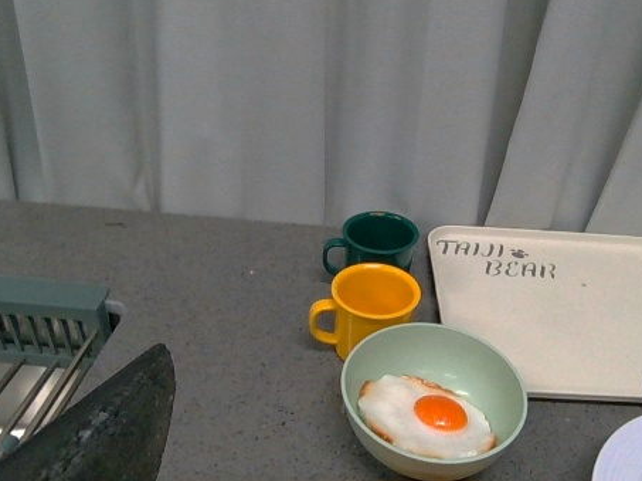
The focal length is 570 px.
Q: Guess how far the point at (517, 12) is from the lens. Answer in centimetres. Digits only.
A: 57.1
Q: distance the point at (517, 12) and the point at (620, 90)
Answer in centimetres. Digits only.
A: 14.5
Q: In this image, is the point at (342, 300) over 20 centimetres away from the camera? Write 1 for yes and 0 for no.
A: 1
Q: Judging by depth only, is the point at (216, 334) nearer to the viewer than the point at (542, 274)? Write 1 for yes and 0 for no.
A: 1
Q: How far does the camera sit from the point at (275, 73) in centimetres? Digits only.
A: 61.9
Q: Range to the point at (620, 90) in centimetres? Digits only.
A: 60.0
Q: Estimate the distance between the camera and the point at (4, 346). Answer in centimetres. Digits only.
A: 60.2
